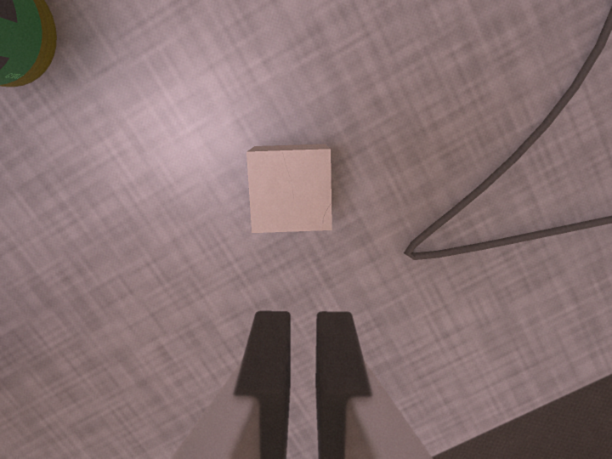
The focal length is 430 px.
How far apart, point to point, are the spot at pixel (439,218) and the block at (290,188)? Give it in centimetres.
about 10.8 cm
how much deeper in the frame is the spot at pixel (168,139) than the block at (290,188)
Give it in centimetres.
about 3.5 cm
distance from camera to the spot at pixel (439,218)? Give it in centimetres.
about 27.7 cm
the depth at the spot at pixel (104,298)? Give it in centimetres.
about 28.9 cm
